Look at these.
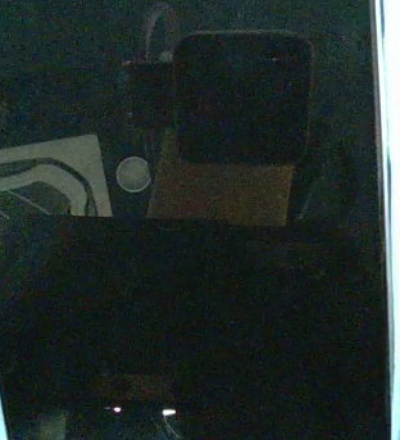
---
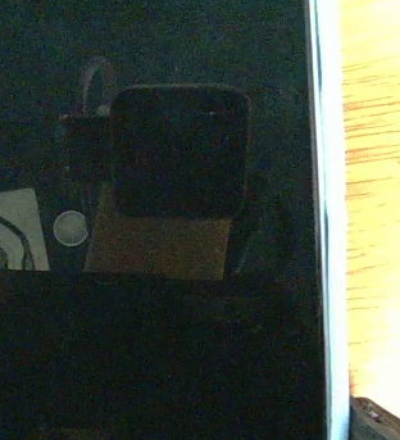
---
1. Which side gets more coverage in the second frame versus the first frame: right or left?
right
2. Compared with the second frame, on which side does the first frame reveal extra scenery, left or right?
left
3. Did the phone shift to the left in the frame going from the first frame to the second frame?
yes
